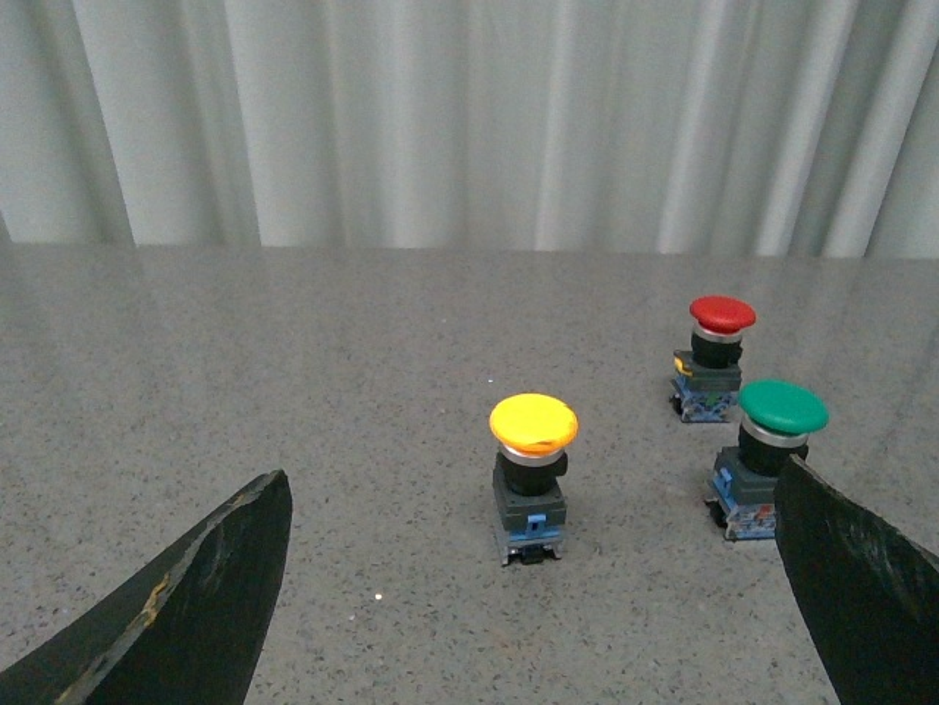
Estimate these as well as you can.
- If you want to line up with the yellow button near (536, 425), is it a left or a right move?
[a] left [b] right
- b
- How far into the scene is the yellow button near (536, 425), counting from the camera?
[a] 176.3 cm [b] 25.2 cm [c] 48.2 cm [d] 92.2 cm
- b
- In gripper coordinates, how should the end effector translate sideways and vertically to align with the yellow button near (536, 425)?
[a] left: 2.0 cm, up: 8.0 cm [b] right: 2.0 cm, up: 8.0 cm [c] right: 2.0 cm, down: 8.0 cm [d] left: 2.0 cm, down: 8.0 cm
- c
